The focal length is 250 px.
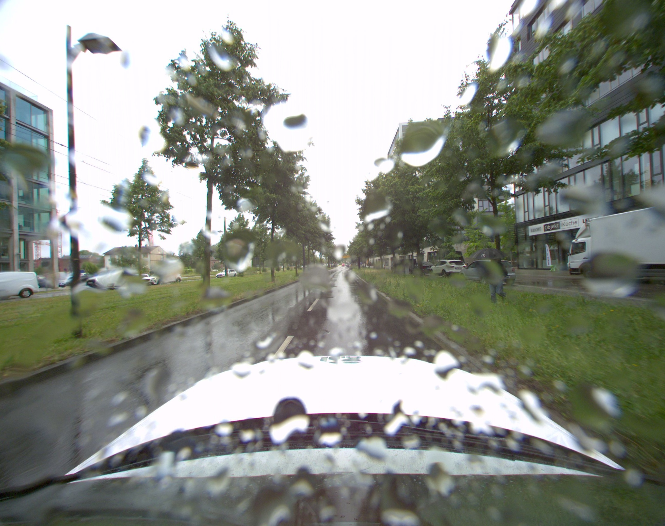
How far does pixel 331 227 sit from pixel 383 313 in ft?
111

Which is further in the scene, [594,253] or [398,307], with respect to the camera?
[594,253]

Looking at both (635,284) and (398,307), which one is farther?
(635,284)

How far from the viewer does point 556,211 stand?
2292 centimetres

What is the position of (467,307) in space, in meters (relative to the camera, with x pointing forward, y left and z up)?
(5.79, -3.04, -1.05)

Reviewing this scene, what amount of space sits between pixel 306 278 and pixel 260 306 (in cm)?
1894

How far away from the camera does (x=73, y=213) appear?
516 cm

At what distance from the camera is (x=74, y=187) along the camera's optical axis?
5.15 m

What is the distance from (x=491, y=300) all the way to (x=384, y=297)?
18.0 feet

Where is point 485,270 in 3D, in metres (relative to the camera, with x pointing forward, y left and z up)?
(8.03, -4.78, -0.27)

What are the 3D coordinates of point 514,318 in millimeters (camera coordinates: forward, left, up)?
(5339, -3805, -1209)

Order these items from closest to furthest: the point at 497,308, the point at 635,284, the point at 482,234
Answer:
the point at 497,308, the point at 635,284, the point at 482,234

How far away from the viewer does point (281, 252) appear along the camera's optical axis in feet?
224

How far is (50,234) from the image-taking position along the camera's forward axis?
34.5 m

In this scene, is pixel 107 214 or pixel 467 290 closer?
pixel 467 290

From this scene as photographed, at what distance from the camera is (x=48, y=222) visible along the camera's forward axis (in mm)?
34415

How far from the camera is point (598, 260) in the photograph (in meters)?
13.5

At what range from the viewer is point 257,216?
20.3 meters

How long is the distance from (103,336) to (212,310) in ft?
9.61

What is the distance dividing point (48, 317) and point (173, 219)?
17.4 meters

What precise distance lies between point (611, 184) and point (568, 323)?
2130 cm

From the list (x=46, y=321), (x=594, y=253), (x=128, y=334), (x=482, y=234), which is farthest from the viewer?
(x=482, y=234)

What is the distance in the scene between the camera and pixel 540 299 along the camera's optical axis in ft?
24.4
